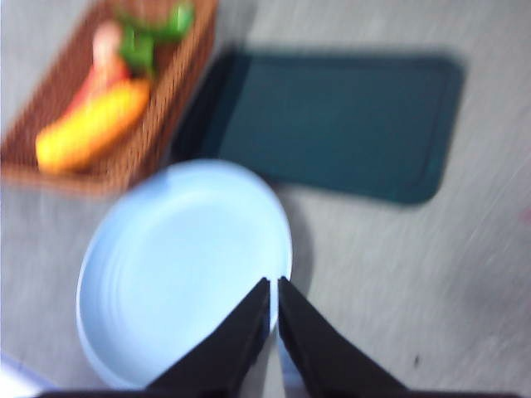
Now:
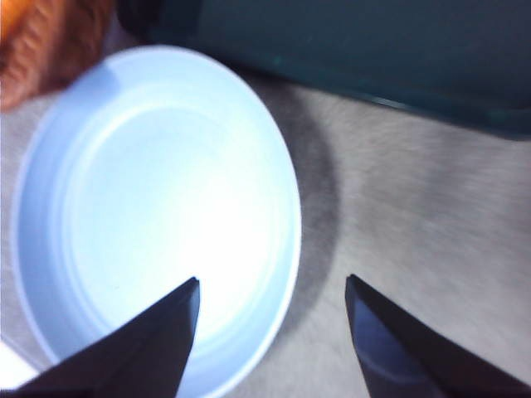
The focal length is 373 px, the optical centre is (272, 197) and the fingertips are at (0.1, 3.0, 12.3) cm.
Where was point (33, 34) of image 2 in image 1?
[132, 149]
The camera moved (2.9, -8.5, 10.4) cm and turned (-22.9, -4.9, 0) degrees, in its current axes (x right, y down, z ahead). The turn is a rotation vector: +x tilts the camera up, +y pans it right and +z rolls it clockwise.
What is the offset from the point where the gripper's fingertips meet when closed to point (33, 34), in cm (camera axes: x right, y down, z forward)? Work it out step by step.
Same point in image 1: (132, 149)
Lens distortion: small
Without the rotation = (132, 149) rotated by (22.9, 4.9, 0) degrees = (150, -16)
Shift in x = 150 − 33 = 117 px
Pixels from centre = 150 − 272 = -122 px
Depth = (focal length × move right − pixels from centre × move ahead) / shift = (373 × 2.9 − (-122) × 10.4) / 117 = (1081.7 − (-1268.8)) / 117 = 2350.5 / 117 = 20.1 cm
Right of the camera = (x − centre x) × depth / focal length = (33 − 272) × 20.1 / 373 = -12.9 cm
Down from the camera = (y − centre y) × depth / focal length = (34 − 197) × 20.1 / 373 = -8.8 cm
From the fingertips = (right, down, depth) − fingertips = (-12.9, -8.8, 20.1) − (0.1, 3.0, 12.3) = (-13.0, -11.8, 7.8) cm
Would the fingertips close on that exact spot? no
